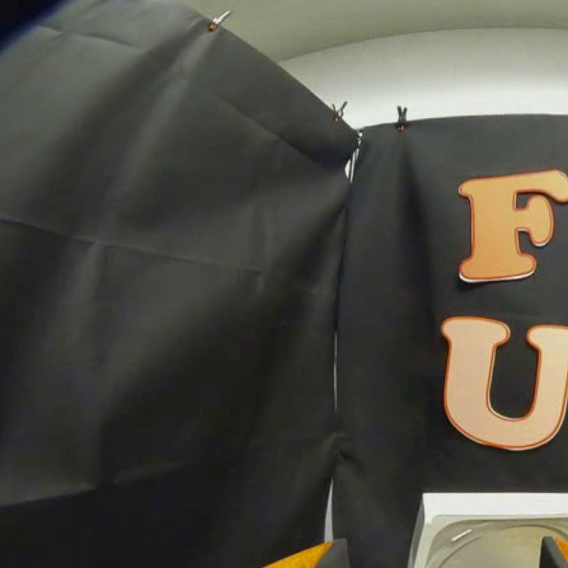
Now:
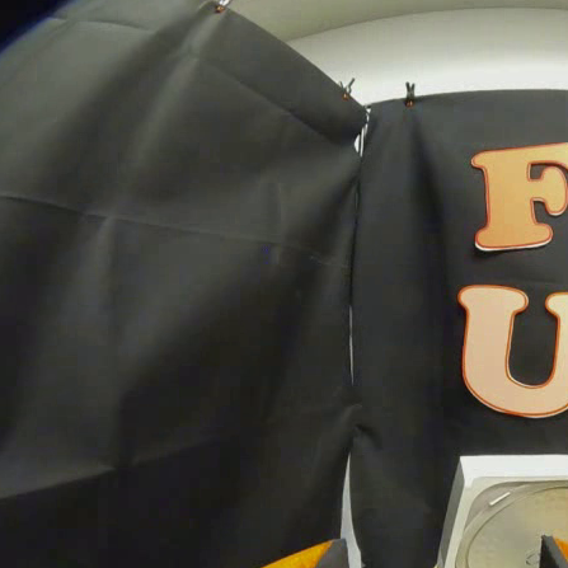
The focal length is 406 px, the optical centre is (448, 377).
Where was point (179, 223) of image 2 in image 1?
[166, 249]
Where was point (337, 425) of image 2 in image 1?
[319, 450]
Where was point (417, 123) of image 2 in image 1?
[407, 149]
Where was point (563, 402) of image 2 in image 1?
[543, 435]
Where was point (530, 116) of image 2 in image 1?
[519, 142]
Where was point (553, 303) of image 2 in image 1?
[534, 335]
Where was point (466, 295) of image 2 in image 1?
[449, 326]
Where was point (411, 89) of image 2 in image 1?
[402, 113]
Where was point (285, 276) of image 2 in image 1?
[270, 303]
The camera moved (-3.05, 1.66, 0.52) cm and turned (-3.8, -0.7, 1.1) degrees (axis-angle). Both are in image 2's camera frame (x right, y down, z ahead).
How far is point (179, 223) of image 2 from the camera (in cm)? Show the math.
In image 1: (166, 249)
Lens distortion: too large to triangulate
Depth by eye ≈ 49.9 cm
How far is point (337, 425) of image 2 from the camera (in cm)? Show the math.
In image 1: (319, 450)
Lens distortion: too large to triangulate
Depth by eye ≈ 97.7 cm
